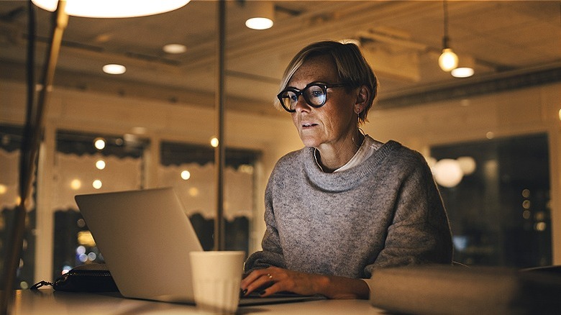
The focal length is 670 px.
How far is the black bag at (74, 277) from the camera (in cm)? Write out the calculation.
Opposite edges: (30, 287), (117, 287)
Physical span ≈ 18.5 cm
Span in pixels = 117 - 30 = 87 px
Distance = focal length × physical span / span in pixels = 670 × 18.5 / 87 = 142.5 cm
